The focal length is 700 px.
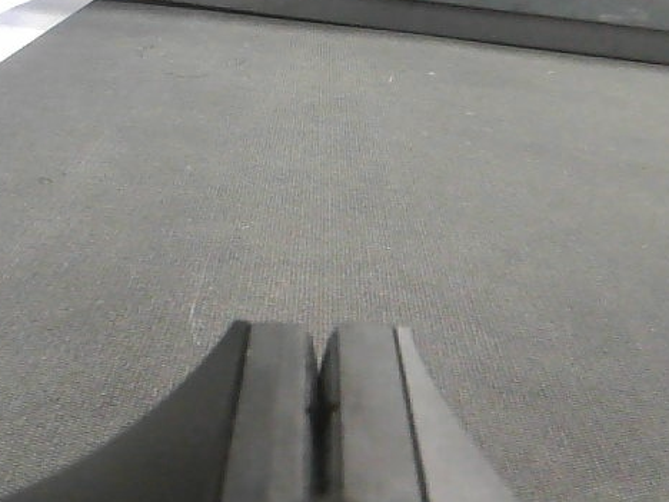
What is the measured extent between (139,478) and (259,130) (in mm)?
511

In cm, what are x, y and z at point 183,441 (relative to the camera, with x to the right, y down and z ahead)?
(-1.6, 2.1, 7.8)

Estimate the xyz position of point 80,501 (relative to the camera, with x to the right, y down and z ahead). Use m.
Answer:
(-0.023, 0.023, 0.065)

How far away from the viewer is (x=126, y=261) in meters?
0.368

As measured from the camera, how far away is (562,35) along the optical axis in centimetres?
104.1

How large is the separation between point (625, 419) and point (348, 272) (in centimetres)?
15.0

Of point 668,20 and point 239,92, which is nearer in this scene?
point 239,92

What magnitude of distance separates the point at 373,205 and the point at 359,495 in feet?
1.290

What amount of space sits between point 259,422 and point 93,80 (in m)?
0.604

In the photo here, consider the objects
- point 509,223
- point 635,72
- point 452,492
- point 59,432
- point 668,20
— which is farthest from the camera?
point 668,20

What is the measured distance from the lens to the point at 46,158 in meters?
0.469

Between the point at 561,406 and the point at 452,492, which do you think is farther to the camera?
the point at 561,406

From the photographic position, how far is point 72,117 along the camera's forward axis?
1.773 ft

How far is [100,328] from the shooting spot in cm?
31.4

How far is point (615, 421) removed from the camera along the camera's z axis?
0.303m

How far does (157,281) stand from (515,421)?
0.181 m

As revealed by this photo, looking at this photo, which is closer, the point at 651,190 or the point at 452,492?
the point at 452,492

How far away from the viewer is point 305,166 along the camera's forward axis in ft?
1.680

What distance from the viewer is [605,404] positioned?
31.5 centimetres

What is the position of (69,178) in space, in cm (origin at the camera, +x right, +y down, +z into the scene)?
(-17.0, -4.7, 44.6)

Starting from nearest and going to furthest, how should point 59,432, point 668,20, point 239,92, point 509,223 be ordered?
point 59,432 < point 509,223 < point 239,92 < point 668,20

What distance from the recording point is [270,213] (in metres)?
0.440

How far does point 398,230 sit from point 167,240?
0.140 m
